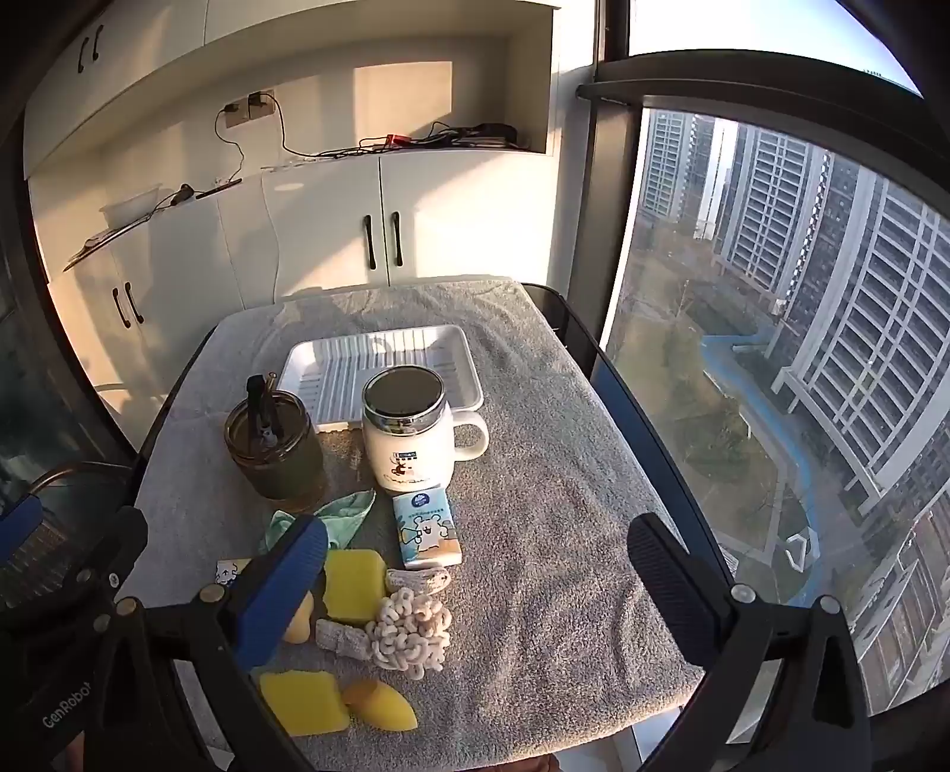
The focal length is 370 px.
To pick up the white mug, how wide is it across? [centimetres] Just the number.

12.3

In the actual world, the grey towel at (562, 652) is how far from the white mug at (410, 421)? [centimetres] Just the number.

24.0

